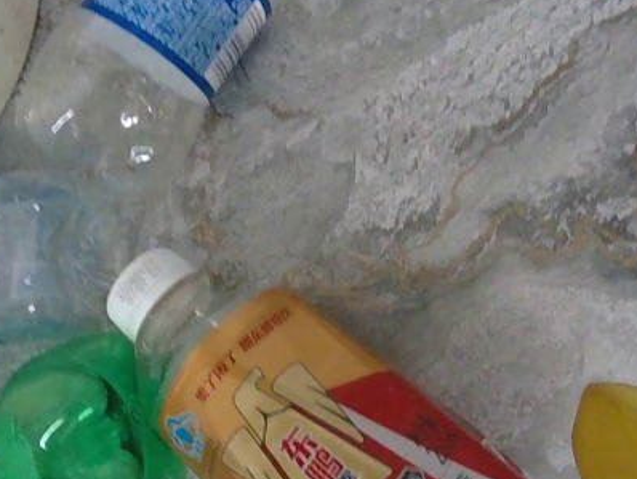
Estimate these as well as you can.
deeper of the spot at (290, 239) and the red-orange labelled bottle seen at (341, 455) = The spot at (290, 239)
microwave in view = NO
